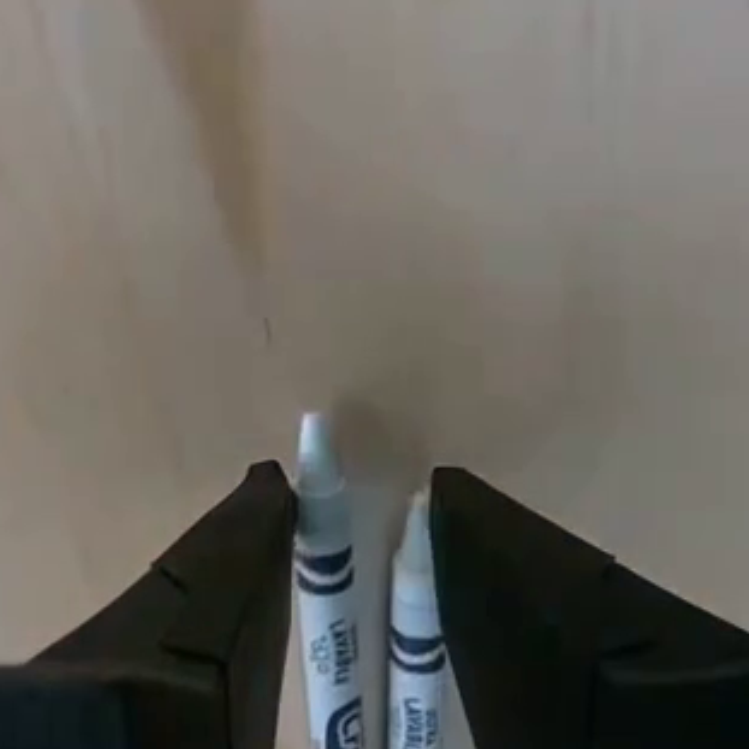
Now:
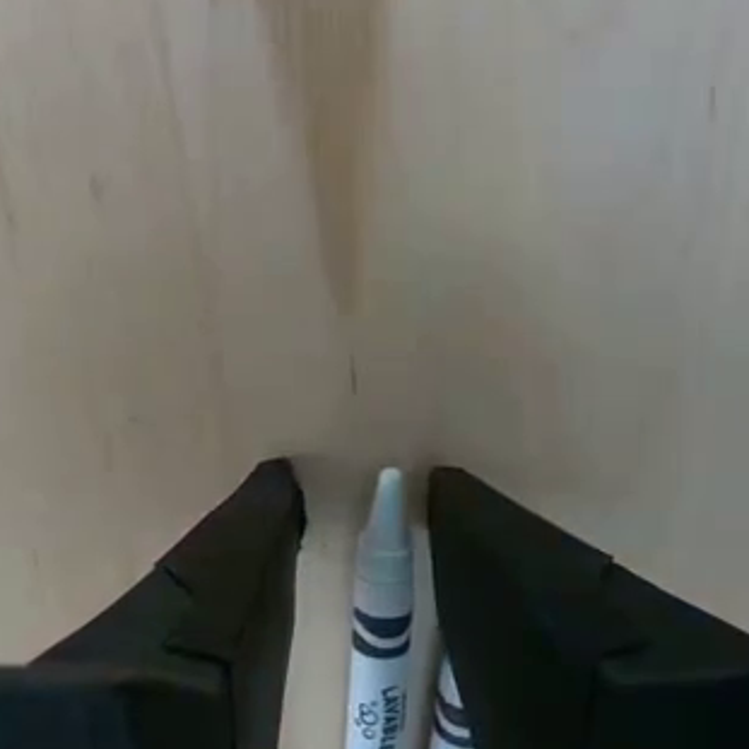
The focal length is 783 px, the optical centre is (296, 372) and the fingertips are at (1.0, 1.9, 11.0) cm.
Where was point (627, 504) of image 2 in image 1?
[554, 439]
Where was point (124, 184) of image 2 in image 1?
[22, 165]
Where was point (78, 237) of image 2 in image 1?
out of view
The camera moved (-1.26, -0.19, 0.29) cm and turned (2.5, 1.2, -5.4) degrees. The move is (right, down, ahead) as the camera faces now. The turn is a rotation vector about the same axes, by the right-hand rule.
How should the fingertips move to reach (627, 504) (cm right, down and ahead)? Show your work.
In image 1: (554, 439)
Lens distortion: small
Corrected for the turn = (554, 439) rotated by (-2.5, -1.2, 5.4) degrees = (528, 496)
Disparity in x = 528 - 627 = -99 px
Pixels from centre = 528 - 296 = 232 px
Depth = (focal length * move right - pixels from centre * move ahead) / disparity = (783 * (-1.26) - 232 * 0.29) / (-99) = (-986.58 - 67.28) / (-99) = -1053.86 / (-99) = 10.6 cm
Right of the camera = (x - centre x) * depth / focal length = (627 - 296) * 10.6 / 783 = 4.5 cm
Down from the camera = (y - centre y) * depth / focal length = (504 - 372) * 10.6 / 783 = 1.8 cm
From the fingertips = (right, down, depth) - fingertips = (4.5, 1.8, 10.6) - (1.0, 1.9, 11.0) = (3.5, -0.1, -0.4) cm
Is that point where the fingertips would close? maybe
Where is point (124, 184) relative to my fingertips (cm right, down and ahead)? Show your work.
In image 1: (22, 165)
Lens distortion: small
Corrected for the turn = (22, 165) rotated by (-2.5, -1.2, 5.4) degrees = (26, 174)
Disparity in x = 26 - 124 = -98 px
Pixels from centre = 26 - 296 = -270 px
Depth = (focal length * move right - pixels from centre * move ahead) / disparity = (783 * (-1.26) - (-270) * 0.29) / (-98) = (-986.58 - (-78.3)) / (-98) = -908.28 / (-98) = 9.3 cm
Right of the camera = (x - centre x) * depth / focal length = (124 - 296) * 9.3 / 783 = -2.0 cm
Down from the camera = (y - centre y) * depth / focal length = (184 - 372) * 9.3 / 783 = -2.2 cm
From the fingertips = (right, down, depth) - fingertips = (-2.0, -2.2, 9.3) - (1.0, 1.9, 11.0) = (-3.0, -4.1, -1.7) cm
Is that point where the fingertips would close? no
